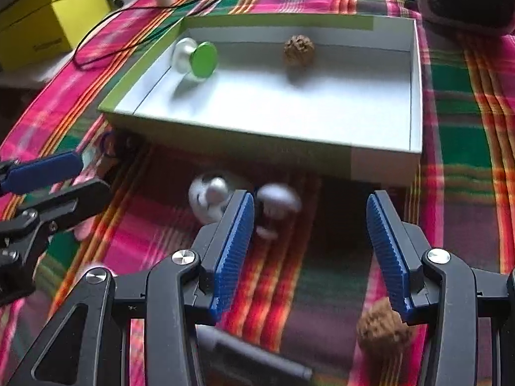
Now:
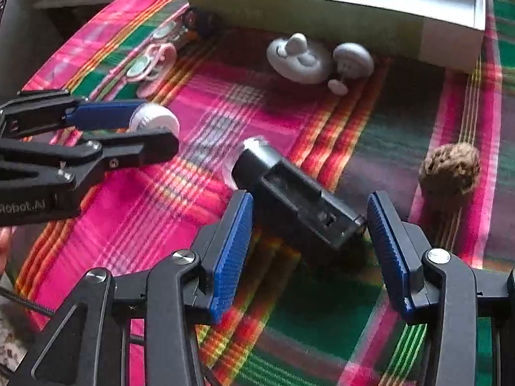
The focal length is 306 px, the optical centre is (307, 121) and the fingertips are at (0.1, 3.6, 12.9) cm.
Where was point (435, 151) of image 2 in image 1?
[370, 312]
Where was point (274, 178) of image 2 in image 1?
[217, 358]
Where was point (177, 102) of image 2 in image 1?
[113, 249]
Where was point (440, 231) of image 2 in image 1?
[384, 373]
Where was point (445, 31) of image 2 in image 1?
[377, 156]
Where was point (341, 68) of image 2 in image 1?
[267, 212]
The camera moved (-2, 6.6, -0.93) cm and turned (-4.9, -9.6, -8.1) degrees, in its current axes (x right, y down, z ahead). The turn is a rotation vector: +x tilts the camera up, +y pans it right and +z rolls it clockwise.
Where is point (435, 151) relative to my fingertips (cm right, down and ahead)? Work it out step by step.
In image 1: (370, 312)
Lens distortion: too large to triangulate
Estimated depth ≈ 12.3 cm
Right of the camera ≈ 5.5 cm
Down from the camera ≈ 1.3 cm
From the fingertips = (right, down, depth) − fingertips = (5.5, 1.3, 12.3) − (0.1, 3.6, 12.9) = (5.4, -2.3, -0.6) cm
Between the fingers? no
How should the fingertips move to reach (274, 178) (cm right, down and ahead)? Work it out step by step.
In image 1: (217, 358)
Lens distortion: too large to triangulate
Estimated depth ≈ 12.5 cm
Right of the camera = (x − centre x) × depth / focal length = (274 − 307) × 12.5 / 306 = -1.3 cm
Down from the camera = (y − centre y) × depth / focal length = (178 − 121) × 12.5 / 306 = 2.3 cm
From the fingertips = (right, down, depth) − fingertips = (-1.3, 2.3, 12.5) − (0.1, 3.6, 12.9) = (-1.4, -1.3, -0.4) cm
Between the fingers? maybe
